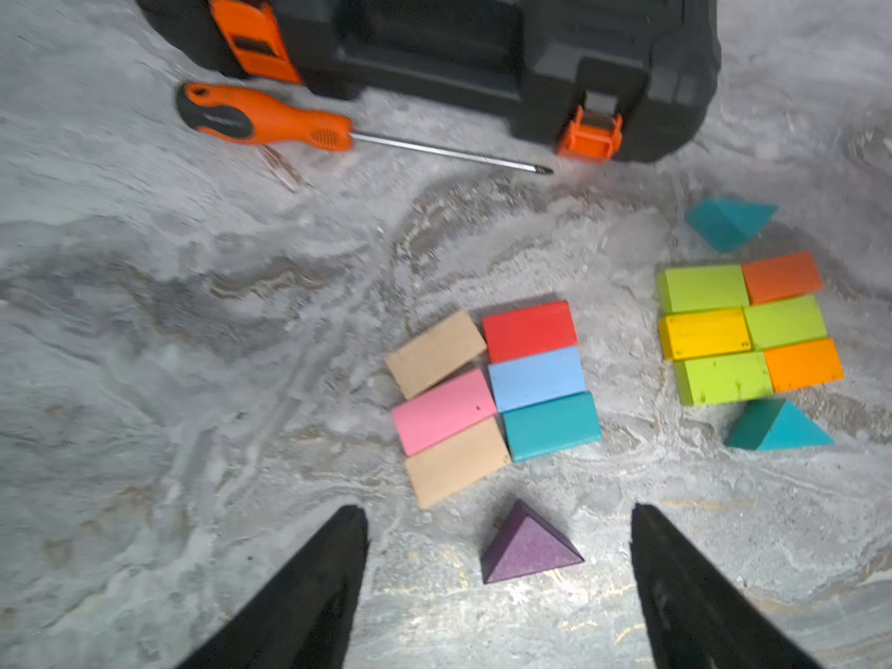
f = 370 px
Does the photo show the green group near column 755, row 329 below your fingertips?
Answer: no
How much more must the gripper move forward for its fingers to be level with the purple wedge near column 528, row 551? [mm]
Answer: around 69 millimeters
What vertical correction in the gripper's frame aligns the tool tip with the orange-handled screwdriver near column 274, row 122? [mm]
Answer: 83 millimeters up
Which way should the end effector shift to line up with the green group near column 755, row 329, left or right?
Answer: right
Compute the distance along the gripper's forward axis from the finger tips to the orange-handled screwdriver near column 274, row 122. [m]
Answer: around 0.216 meters
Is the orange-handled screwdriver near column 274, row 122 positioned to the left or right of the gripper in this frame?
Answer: left
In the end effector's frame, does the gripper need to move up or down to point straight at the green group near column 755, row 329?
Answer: down
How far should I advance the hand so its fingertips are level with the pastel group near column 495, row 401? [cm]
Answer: around 13.0 centimeters
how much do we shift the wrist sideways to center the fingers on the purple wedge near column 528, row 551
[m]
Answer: 0.016 meters to the right
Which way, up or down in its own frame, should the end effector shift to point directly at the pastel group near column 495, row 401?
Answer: down
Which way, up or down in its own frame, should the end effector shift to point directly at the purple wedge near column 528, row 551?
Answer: down
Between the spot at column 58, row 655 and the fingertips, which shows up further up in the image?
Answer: the fingertips
